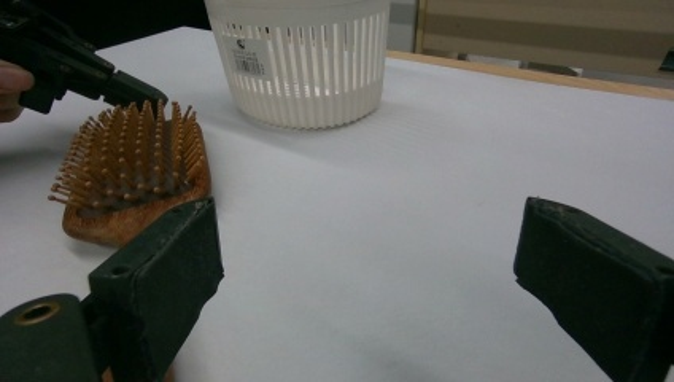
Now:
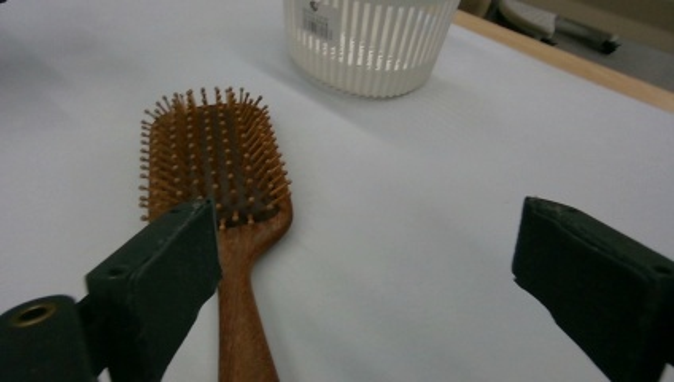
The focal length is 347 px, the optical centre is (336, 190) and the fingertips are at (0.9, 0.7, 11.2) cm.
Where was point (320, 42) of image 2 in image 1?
[255, 79]
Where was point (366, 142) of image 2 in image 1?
[315, 169]
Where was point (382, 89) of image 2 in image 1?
[329, 118]
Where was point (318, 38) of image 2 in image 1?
[253, 76]
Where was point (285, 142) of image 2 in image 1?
[229, 180]
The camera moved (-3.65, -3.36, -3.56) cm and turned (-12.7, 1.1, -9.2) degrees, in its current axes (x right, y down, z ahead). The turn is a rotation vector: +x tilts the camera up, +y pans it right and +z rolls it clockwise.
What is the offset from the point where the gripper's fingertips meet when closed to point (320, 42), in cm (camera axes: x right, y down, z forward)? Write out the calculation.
Same point in image 1: (255, 79)
Lens distortion: small
Corrected for the turn = (255, 79) rotated by (12.7, -1.1, 9.2) degrees = (266, -28)
Parallax in y = -28 - 42 = -70 px
Pixels from centre = -28 - 190 = -218 px
Depth = (focal length · move down - pixels from centre · move ahead) / parallax = (347 · (-3.36) - (-218) · (-3.56)) / (-70) = (-1165.92 - 776.08) / (-70) = -1942 / (-70) = 27.7 cm
Right of the camera = (x - centre x) · depth / focal length = (320 - 336) · 27.7 / 347 = -1.3 cm
Down from the camera = (y - centre y) · depth / focal length = (42 - 190) · 27.7 / 347 = -11.8 cm
Offset = (right, down, depth) - fingertips = (-1.3, -11.8, 27.7) - (0.9, 0.7, 11.2) = (-2.2, -12.5, 16.5) cm
Between the fingers? no
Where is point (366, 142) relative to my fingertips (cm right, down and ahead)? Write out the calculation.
Same point in image 1: (315, 169)
Lens distortion: small
Corrected for the turn = (315, 169) rotated by (12.7, -1.1, 9.2) degrees = (317, 86)
Parallax in y = 86 - 142 = -56 px
Pixels from centre = 86 - 190 = -104 px
Depth = (focal length · move down - pixels from centre · move ahead) / parallax = (347 · (-3.36) - (-104) · (-3.56)) / (-56) = (-1165.92 - 370.24) / (-56) = -1536.16 / (-56) = 27.4 cm
Right of the camera = (x - centre x) · depth / focal length = (366 - 336) · 27.4 / 347 = 2.4 cm
Down from the camera = (y - centre y) · depth / focal length = (142 - 190) · 27.4 / 347 = -3.8 cm
Offset = (right, down, depth) - fingertips = (2.4, -3.8, 27.4) - (0.9, 0.7, 11.2) = (1.5, -4.5, 16.2) cm
Between the fingers? no
